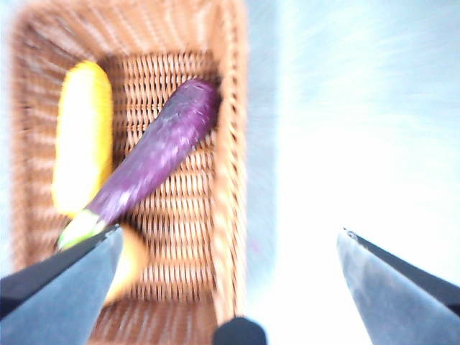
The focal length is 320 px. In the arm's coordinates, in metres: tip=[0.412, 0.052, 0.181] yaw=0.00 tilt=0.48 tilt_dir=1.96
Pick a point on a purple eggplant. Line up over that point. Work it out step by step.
Purple eggplant: pixel (162, 152)
Spot straight below the gripper: (268, 212)
Error right in the picture: about -0.077 m
Error up in the picture: about 0.048 m
Picture right, in the arm's axes = (cos(yaw), sin(yaw)) = (cos(0.00), sin(0.00)) = (1.000, 0.000)
Picture up, in the arm's axes = (-sin(yaw), cos(yaw)) = (0.000, 1.000)
Move = error right * picture right + error up * picture up = -0.077 * (1.000, 0.000) + 0.048 * (0.000, 1.000) = (-0.077, 0.048) m
Target = tip + move = (0.412, 0.052) + (-0.077, 0.048) = (0.335, 0.100) m
Distance to move = sqrt((-0.077)^2 + 0.048^2) = 0.091 m
Lined up before moving (within 0.02 m)? 0.091 >= 0.02, so no
